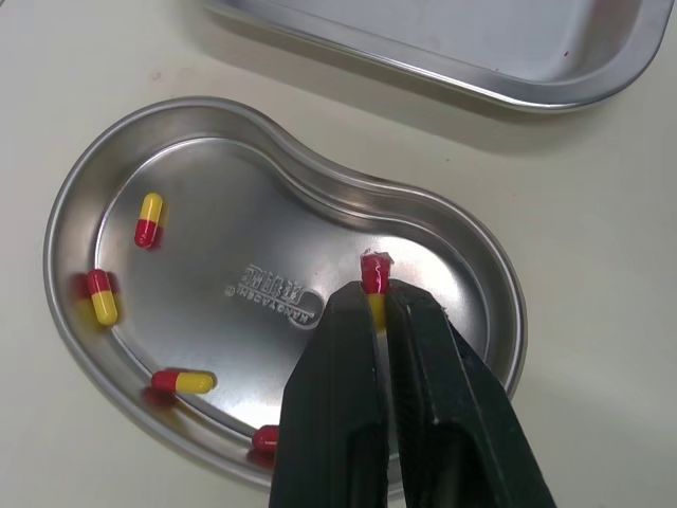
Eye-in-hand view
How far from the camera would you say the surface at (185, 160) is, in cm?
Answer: 16.9 cm
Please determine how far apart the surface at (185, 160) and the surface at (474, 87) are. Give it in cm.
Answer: 11.5 cm
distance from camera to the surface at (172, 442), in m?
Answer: 0.136 m
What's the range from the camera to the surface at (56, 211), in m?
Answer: 0.150 m
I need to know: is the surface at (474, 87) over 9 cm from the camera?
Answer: yes
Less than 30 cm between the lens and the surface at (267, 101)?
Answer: yes
